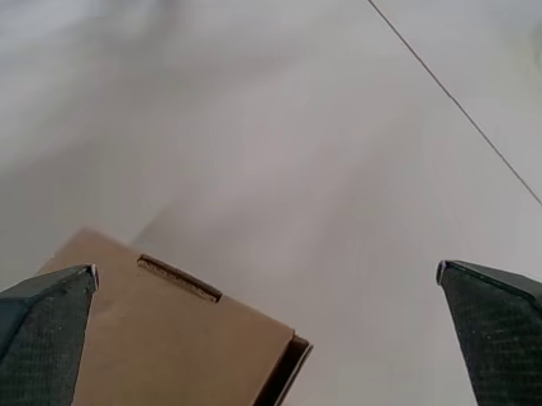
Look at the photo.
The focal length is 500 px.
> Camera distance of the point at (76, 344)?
Its depth is about 9.1 centimetres.
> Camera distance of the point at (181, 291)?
Its depth is about 16.2 centimetres.
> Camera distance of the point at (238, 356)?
Its depth is about 14.7 centimetres.
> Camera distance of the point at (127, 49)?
Its depth is about 37.2 centimetres.
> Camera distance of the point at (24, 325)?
Its depth is about 6.8 centimetres.
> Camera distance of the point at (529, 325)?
Its depth is about 7.2 centimetres.
